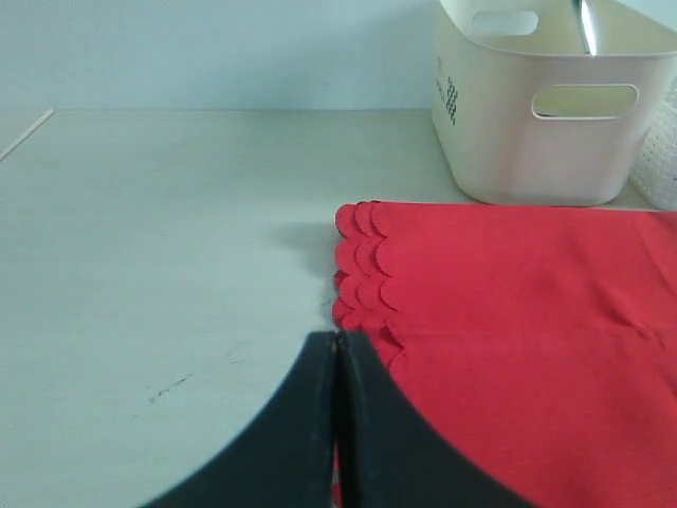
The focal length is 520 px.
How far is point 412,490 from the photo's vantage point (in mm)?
62

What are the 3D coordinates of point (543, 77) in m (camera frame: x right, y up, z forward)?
(0.154, 0.114, 0.392)

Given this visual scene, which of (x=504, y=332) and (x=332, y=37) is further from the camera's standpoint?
(x=332, y=37)

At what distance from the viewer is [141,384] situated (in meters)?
0.323

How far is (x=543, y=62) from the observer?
1.262 ft

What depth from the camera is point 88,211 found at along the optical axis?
47.9 cm

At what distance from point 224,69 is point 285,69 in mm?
73

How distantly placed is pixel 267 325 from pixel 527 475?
0.599 feet

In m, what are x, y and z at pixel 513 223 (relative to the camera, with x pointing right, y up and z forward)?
(0.146, 0.005, 0.432)

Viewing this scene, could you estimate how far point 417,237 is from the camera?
0.415 metres

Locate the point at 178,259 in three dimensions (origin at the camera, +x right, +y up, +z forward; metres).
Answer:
(-0.128, -0.024, 0.422)

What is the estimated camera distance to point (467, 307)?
0.365m

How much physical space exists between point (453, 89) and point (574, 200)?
14.8 centimetres

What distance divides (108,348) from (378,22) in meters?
0.453

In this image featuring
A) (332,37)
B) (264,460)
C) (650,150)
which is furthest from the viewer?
(332,37)

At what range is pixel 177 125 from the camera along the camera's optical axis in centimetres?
63.1

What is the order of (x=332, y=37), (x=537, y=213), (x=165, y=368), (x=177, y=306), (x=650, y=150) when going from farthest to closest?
(x=332, y=37) → (x=650, y=150) → (x=537, y=213) → (x=177, y=306) → (x=165, y=368)

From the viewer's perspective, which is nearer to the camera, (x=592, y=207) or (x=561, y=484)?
(x=561, y=484)

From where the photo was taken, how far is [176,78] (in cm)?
64.2

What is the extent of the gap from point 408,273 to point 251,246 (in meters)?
0.135

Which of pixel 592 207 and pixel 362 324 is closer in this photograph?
pixel 362 324

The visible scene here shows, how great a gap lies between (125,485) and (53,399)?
0.080 metres

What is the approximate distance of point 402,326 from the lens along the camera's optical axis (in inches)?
13.70
